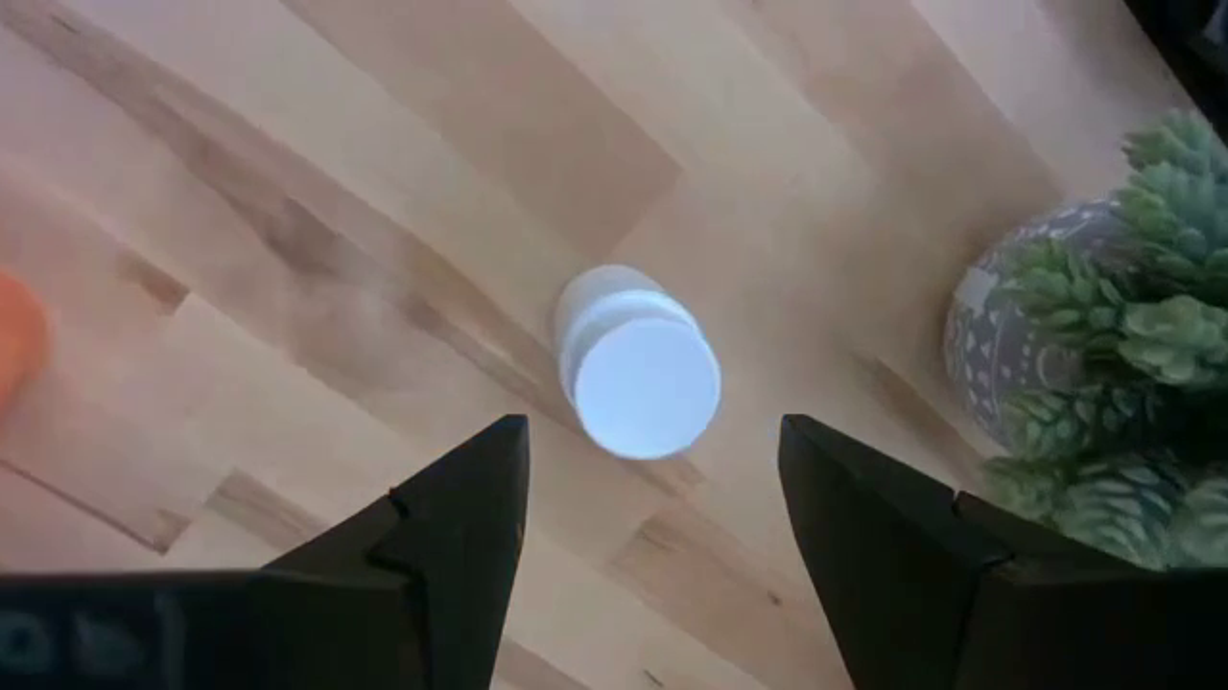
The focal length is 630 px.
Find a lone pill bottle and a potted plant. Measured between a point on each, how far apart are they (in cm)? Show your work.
Lone pill bottle: at (637, 374), depth ~ 14.9 cm
Potted plant: at (1108, 326), depth ~ 14.4 cm
Offset in the image plane ~ 11.0 cm
Depth offset = 14.9 - 14.4 = 0.5 cm
Distance = sqrt(offset in the image plane**2 + depth offset**2) = sqrt(11.0**2 + 0.5**2) = 11.0 cm
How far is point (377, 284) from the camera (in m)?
0.204
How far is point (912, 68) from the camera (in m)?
0.207
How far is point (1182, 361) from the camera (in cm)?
12.9
